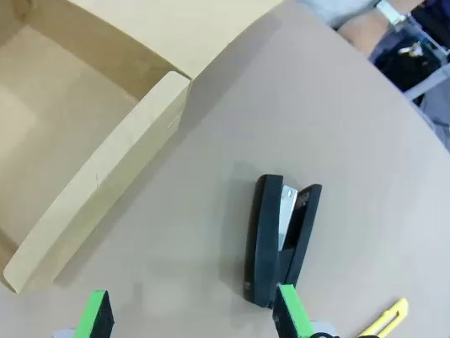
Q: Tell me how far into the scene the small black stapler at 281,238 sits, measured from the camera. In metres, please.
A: Close to 0.255 m.
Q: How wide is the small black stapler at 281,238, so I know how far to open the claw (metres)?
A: Probably around 0.053 m.
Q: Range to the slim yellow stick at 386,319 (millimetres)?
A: Looks like 278 mm.
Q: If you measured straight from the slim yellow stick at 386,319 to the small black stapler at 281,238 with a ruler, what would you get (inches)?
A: 6.9 in or so.
